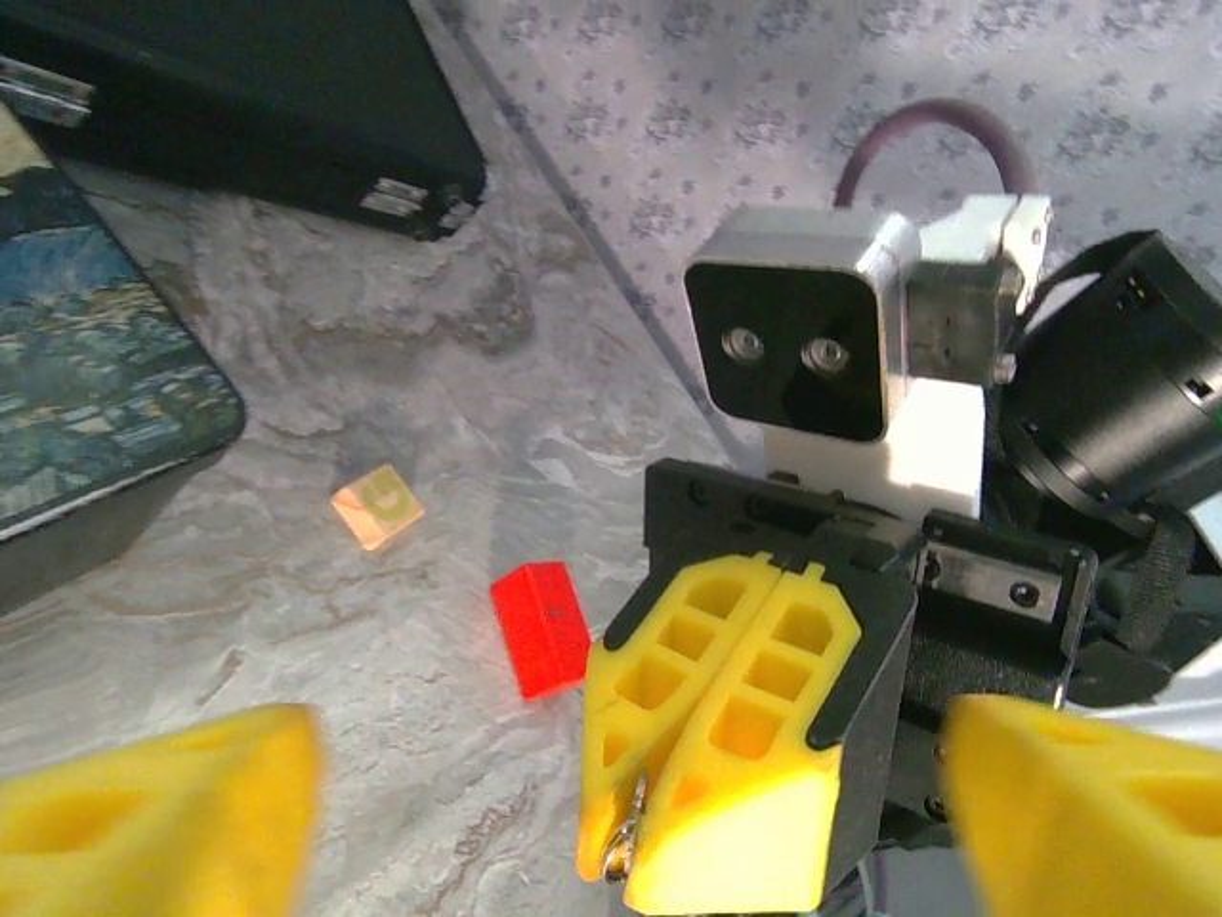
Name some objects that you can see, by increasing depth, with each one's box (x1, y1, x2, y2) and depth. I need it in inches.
- small wooden cube: [332, 464, 426, 550]; 13.2 in
- red block: [491, 562, 592, 699]; 14.1 in
- black case: [0, 0, 485, 239]; 14.6 in

